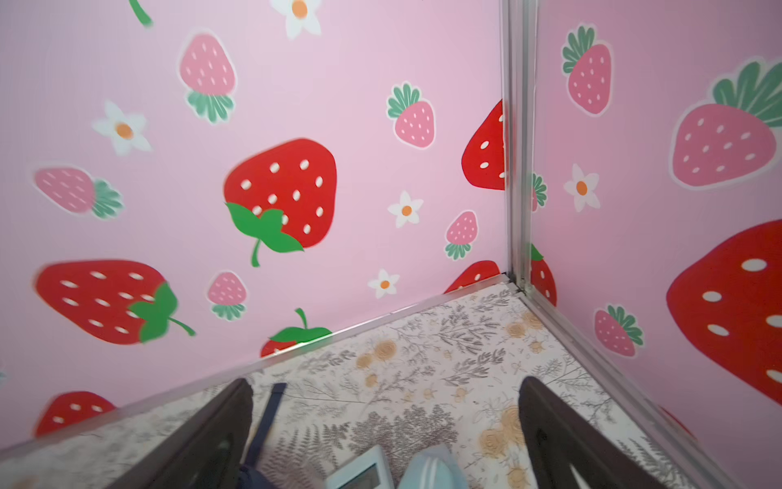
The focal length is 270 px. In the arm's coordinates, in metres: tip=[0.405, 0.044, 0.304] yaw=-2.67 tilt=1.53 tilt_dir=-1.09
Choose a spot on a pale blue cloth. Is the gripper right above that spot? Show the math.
Pale blue cloth: at (432, 465)
Going straight down, the gripper lands: below the picture
Gap right in the picture ≈ -0.014 m
Gap up in the picture ≈ 0.074 m
Picture right, in the arm's axes = (cos(yaw), sin(yaw)) = (cos(-2.67), sin(-2.67)) = (-0.891, -0.454)
Picture up, in the arm's axes = (-sin(yaw), cos(yaw)) = (0.454, -0.891)
Move = gap right × picture right + gap up × picture up = -0.014 × (-0.891, -0.454) + 0.074 × (0.454, -0.891) = (0.046, -0.060) m
Goal = tip + move = (0.405, 0.044) + (0.046, -0.060) = (0.451, -0.016) m
Length of the move = √(0.046² + (-0.060)²) = 0.076 m
Lined up (within 0.02 m)? 0.076 ≥ 0.02, so no
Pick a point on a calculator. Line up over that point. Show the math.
Calculator: at (359, 469)
Going straight down, the gripper lands: below the picture
Gap right in the picture ≈ -0.100 m
Gap up in the picture ≈ 0.094 m
Picture right, in the arm's axes = (cos(yaw), sin(yaw)) = (cos(-2.67), sin(-2.67)) = (-0.891, -0.454)
Picture up, in the arm's axes = (-sin(yaw), cos(yaw)) = (0.454, -0.891)
Move = gap right × picture right + gap up × picture up = -0.100 × (-0.891, -0.454) + 0.094 × (0.454, -0.891) = (0.132, -0.038) m
Goal = tip + move = (0.405, 0.044) + (0.132, -0.038) = (0.537, 0.006) m
Length of the move = √(0.132² + (-0.038)²) = 0.137 m
Already lined up (within 0.02 m)? 0.137 ≥ 0.02, so no
